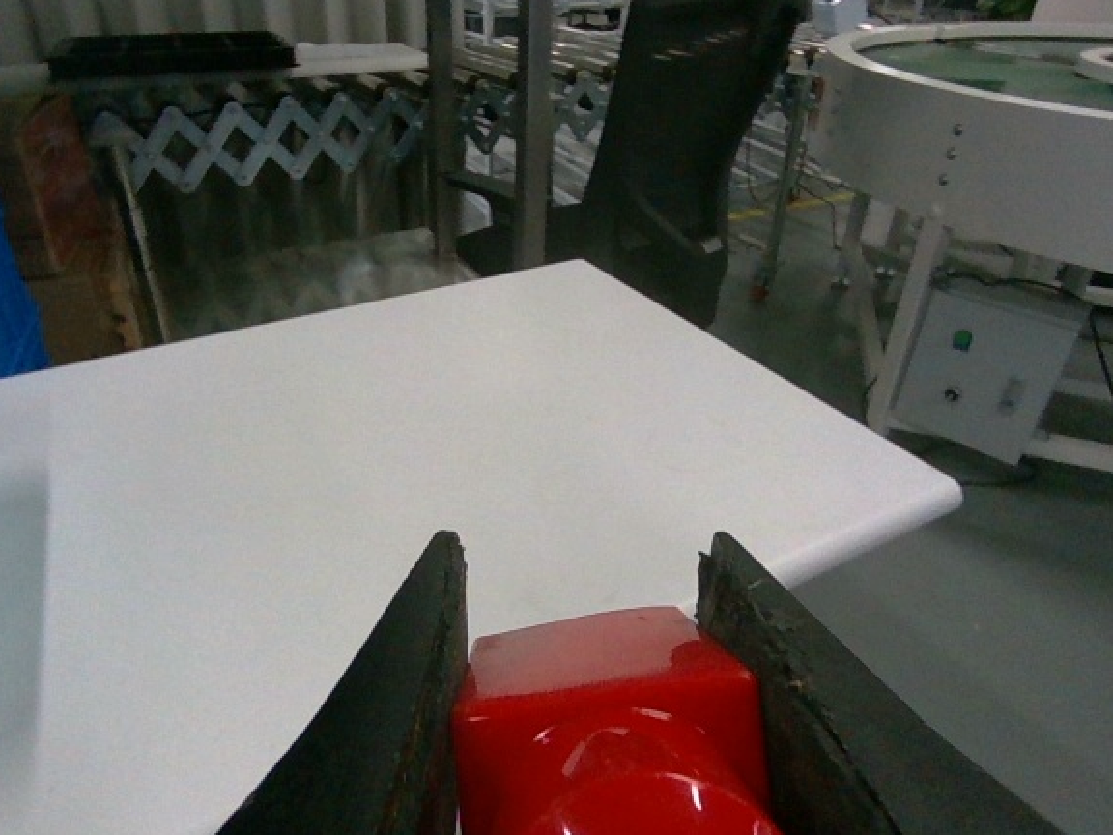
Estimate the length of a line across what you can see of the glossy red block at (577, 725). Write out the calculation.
Real size ≈ 3.2 cm
Endpoints: (455, 725), (760, 725)
Size in the image = 760 - 455 = 305 px
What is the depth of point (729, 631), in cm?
8.6
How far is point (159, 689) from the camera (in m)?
0.403
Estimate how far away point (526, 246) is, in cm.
115.4
